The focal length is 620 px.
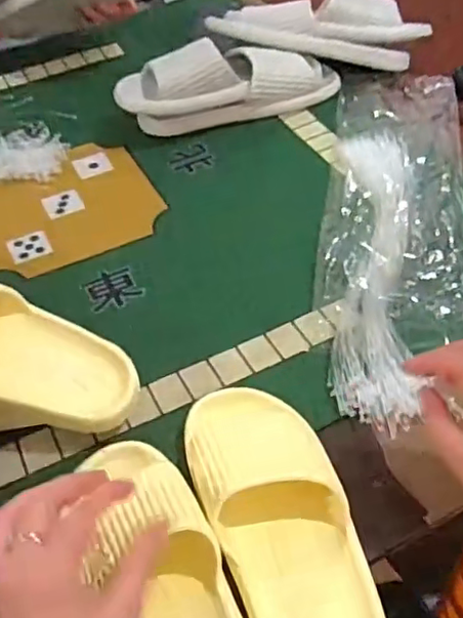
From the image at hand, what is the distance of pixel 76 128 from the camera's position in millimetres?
908

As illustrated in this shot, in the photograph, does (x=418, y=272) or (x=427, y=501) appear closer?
(x=427, y=501)

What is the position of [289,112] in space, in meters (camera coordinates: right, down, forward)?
(0.079, -0.258, 0.873)

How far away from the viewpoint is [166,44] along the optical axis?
110.5 cm

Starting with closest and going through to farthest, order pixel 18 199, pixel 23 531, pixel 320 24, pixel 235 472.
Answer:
pixel 23 531, pixel 235 472, pixel 18 199, pixel 320 24

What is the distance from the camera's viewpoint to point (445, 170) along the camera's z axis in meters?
0.745

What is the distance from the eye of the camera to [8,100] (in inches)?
36.34

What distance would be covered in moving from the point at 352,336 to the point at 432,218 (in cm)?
20.5

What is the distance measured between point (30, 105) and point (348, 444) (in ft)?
2.231

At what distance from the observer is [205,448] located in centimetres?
46.3

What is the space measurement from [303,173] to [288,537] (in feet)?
1.611

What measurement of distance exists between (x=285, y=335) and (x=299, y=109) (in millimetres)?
396

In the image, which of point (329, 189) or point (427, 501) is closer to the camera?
point (427, 501)

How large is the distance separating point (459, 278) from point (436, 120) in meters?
0.298

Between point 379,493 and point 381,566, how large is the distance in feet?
0.275

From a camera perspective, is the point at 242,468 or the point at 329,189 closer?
the point at 242,468

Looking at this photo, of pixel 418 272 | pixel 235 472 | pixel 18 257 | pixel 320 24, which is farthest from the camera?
pixel 320 24

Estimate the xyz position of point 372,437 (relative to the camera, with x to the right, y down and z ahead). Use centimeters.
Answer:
(11.8, 10.8, 50.7)

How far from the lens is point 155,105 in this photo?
2.773 ft

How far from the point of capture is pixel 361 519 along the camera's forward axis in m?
0.488

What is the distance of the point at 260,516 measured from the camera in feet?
1.436

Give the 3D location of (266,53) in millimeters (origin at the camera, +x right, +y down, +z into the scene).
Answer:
(48, -329, 869)

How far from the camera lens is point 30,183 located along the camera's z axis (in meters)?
0.828
